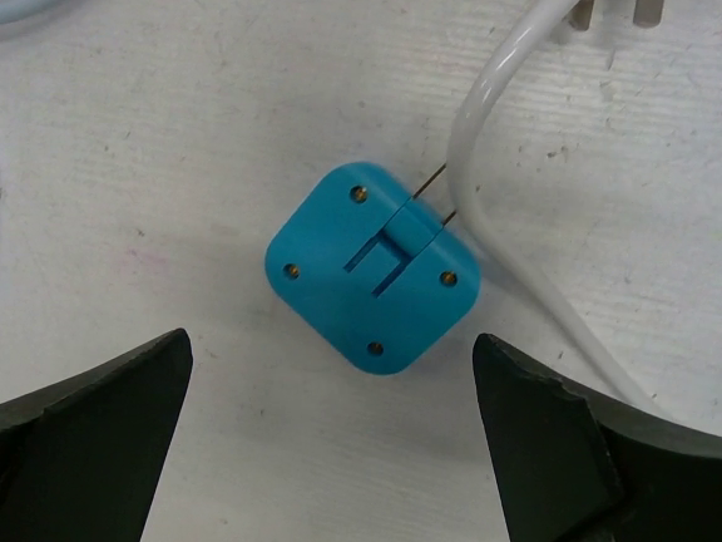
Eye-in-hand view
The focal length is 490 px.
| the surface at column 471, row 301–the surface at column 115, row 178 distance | 0.144 metres |
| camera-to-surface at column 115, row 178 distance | 0.193 metres |
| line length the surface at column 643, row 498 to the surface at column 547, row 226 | 0.113 metres |
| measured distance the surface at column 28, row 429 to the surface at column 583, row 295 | 0.159 metres |
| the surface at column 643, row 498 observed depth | 0.064 metres |
